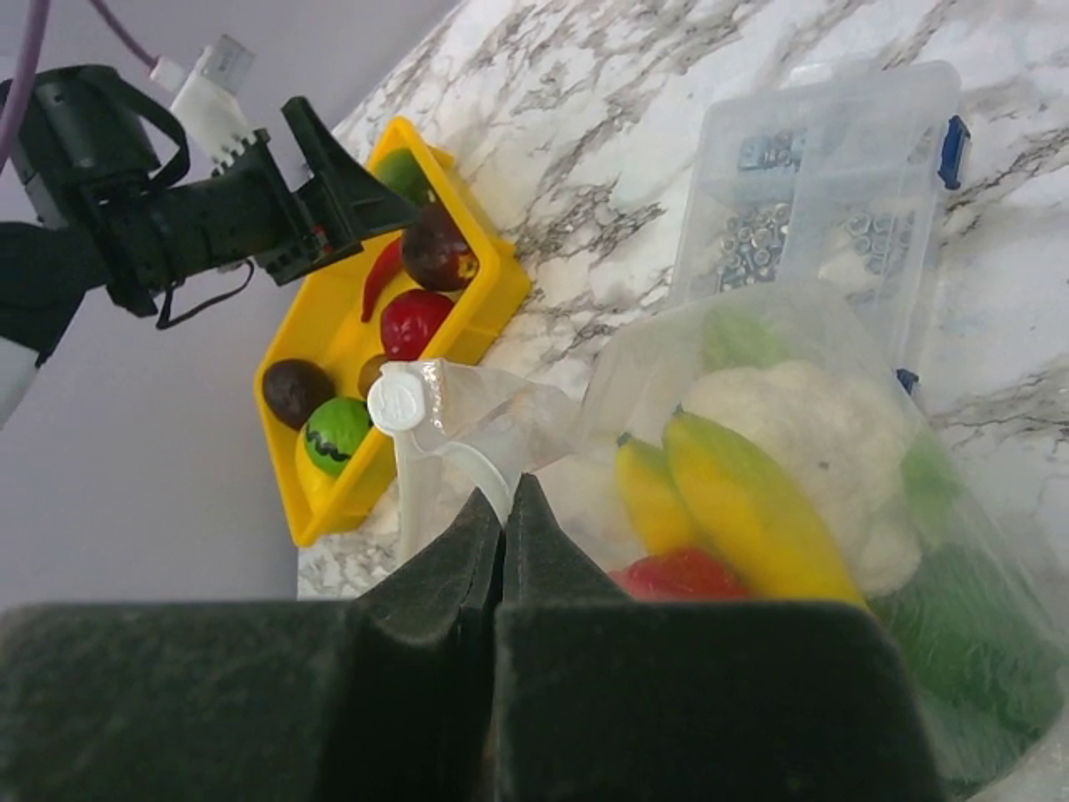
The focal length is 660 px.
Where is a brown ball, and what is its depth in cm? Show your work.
Location: (294, 385)
Edges: (270, 411), (317, 366)
Size in the image = sqrt((317 - 270)^2 + (411 - 366)^2) = 65 px
Actual size: about 7.2 cm
Distance = focal length * actual size / size in the image = 660 * 7.2 / 65 = 73.1 cm
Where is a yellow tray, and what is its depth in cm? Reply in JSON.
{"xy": [324, 333], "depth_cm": 76.3}
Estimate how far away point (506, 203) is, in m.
0.583
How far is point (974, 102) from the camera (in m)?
0.328
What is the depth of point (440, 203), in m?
0.563
